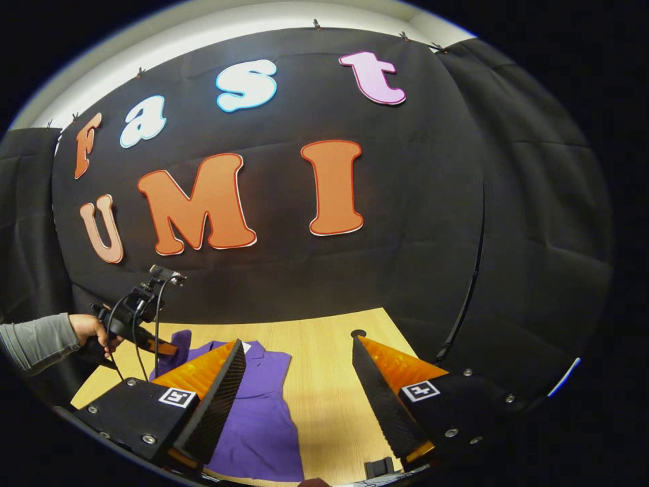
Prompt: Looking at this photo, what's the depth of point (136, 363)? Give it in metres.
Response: Roughly 0.431 metres

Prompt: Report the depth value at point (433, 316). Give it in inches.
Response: Roughly 32.4 inches

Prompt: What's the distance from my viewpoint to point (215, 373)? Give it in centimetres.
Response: Roughly 8.7 centimetres

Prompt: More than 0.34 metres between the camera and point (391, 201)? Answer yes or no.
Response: Yes

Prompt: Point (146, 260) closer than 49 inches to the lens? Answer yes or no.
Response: Yes

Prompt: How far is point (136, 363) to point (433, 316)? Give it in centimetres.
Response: Roughly 121.3 centimetres

